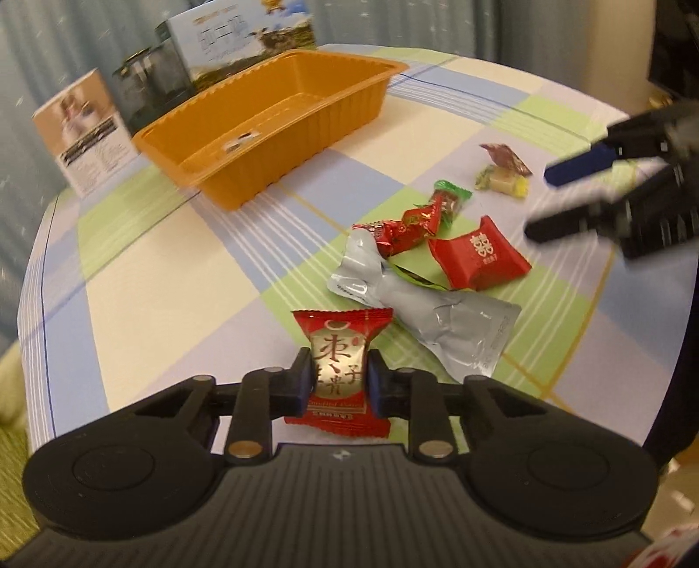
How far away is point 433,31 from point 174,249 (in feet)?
4.069

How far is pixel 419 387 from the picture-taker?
0.091 metres

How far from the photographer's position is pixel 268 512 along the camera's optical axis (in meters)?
0.043

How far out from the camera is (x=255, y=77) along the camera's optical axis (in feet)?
1.246

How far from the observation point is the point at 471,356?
0.159m

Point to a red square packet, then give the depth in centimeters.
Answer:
(479, 258), 17.4 centimeters

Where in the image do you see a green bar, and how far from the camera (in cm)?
[452,199], 22.3 cm

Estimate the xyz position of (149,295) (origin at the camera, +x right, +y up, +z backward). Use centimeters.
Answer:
(-16.2, -1.6, -24.1)

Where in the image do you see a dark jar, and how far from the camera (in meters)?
(149, 83), 0.403 meters

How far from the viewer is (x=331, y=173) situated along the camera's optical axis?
0.963 feet

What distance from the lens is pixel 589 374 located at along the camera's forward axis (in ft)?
0.454

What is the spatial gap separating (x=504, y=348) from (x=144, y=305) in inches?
10.44

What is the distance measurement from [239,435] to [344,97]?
292 millimetres

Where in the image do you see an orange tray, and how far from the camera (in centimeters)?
(245, 175), 26.1 centimeters

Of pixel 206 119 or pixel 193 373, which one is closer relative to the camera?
pixel 193 373

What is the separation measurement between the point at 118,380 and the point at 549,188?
38.2 centimetres

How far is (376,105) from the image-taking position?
330mm

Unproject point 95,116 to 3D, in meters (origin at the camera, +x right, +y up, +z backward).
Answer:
(-0.398, 0.259, -0.368)

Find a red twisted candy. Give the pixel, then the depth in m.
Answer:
(406,227), 0.206 m

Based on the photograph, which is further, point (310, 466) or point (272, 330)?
point (272, 330)

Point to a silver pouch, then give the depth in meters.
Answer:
(437, 315), 0.164 meters

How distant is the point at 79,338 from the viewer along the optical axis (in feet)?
0.741

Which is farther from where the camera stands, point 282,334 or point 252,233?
point 252,233
